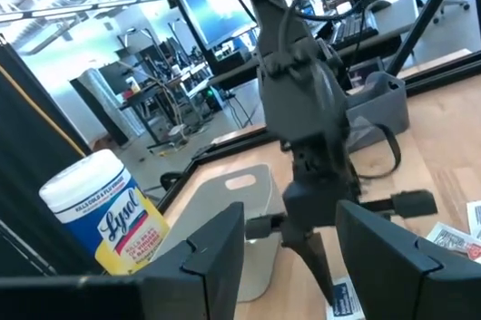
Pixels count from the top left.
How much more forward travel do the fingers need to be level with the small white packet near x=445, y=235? Roughly 16.3 cm
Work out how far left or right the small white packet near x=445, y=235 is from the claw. Right: 18.1 cm
